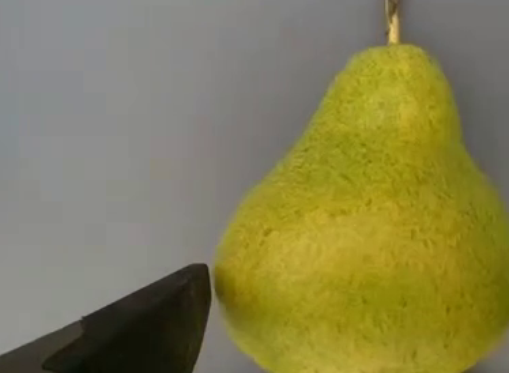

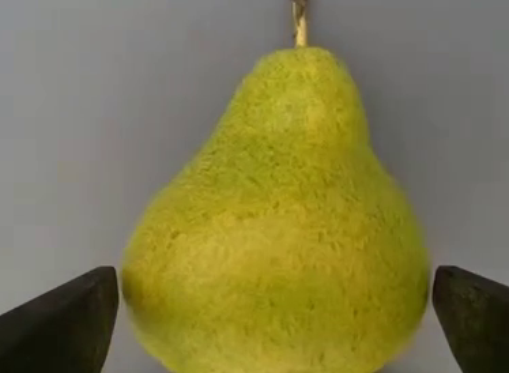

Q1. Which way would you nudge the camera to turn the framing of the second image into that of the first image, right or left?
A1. left

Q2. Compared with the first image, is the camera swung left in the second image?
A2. no

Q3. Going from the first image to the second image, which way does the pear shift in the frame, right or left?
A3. left

